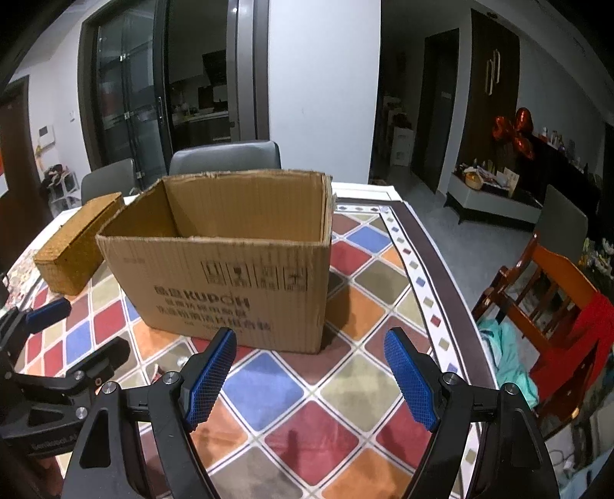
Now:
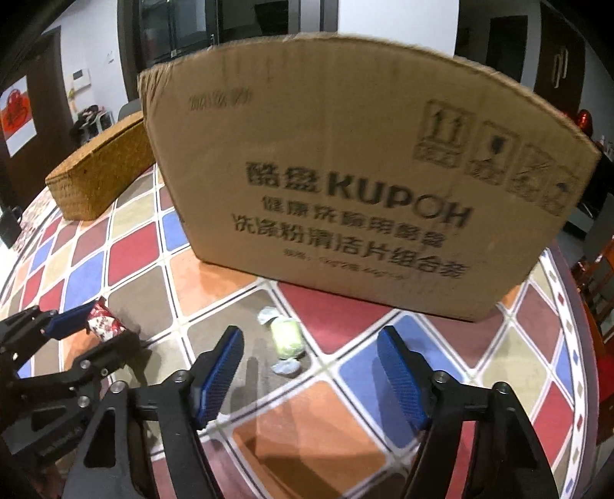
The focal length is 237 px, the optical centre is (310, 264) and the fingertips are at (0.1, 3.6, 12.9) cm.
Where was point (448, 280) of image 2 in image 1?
[266, 331]
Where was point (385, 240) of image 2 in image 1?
[220, 315]
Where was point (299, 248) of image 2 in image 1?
[189, 320]
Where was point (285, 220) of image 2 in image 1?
[177, 308]
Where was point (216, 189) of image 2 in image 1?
[145, 295]
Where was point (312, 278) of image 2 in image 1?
[205, 334]
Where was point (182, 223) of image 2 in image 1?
[135, 308]
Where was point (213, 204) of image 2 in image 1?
[146, 301]
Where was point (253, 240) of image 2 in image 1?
[169, 317]
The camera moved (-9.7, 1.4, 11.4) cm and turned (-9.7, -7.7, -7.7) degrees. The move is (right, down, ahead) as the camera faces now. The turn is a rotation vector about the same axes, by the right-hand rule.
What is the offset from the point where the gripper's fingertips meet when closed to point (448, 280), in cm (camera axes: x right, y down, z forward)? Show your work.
In image 1: (266, 331)
Lens distortion: too large to triangulate
Depth by eye ≈ 12.0 cm
Right of the camera ≈ 7.9 cm
Down from the camera ≈ 0.9 cm
From the fingertips = (right, down, depth) - fingertips = (7.9, 0.9, 12.0) - (0.1, 3.6, 12.9) = (7.8, -2.7, -0.9) cm
Between the fingers? no
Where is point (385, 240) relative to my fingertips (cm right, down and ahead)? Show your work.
In image 1: (220, 315)
Lens distortion: too large to triangulate
Depth by eye ≈ 11.2 cm
Right of the camera ≈ 3.7 cm
Down from the camera ≈ -1.1 cm
From the fingertips = (right, down, depth) - fingertips = (3.7, -1.1, 11.2) - (0.1, 3.6, 12.9) = (3.6, -4.7, -1.7) cm
Between the fingers? no
